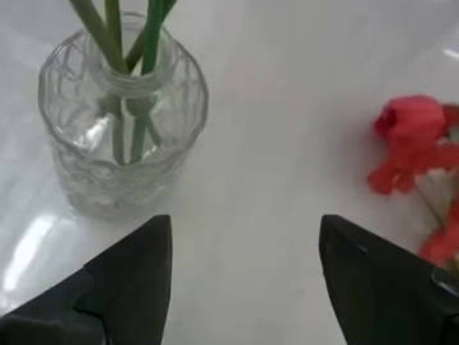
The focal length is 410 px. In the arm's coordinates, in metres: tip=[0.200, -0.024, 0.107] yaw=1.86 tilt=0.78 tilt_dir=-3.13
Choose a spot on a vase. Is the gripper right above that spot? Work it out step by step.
Vase: pixel (122, 122)
Where the gripper would land: (171, 284)
Gap right in the image ≈ -0.034 m
Gap up in the image ≈ 0.043 m
Image right, in the arm's axes = (cos(yaw), sin(yaw)) = (cos(1.86), sin(1.86)) = (-0.285, 0.958)
Image up, in the arm's axes = (-sin(yaw), cos(yaw)) = (-0.958, -0.285)
Move = gap right × image right + gap up × image up = -0.034 × (-0.285, 0.958) + 0.043 × (-0.958, -0.285) = (-0.032, -0.045) m
Goal = tip + move = (0.200, -0.024) + (-0.032, -0.045) = (0.168, -0.069) m
Distance to move = √((-0.032)² + (-0.045)²) = 0.055 m
Lined up (within 0.02 m)? 0.055 ≥ 0.02, so no
